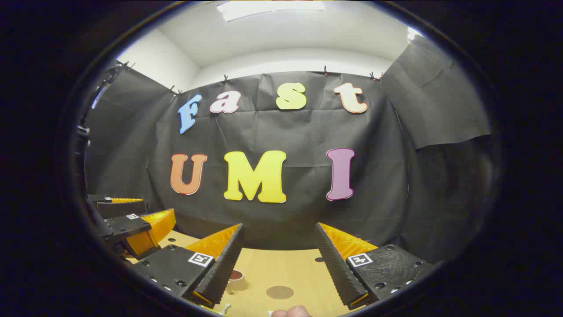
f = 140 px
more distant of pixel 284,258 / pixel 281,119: pixel 281,119
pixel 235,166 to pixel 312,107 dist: 615 mm
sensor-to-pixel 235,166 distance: 707 mm
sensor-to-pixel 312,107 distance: 808 mm
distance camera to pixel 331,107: 806 mm
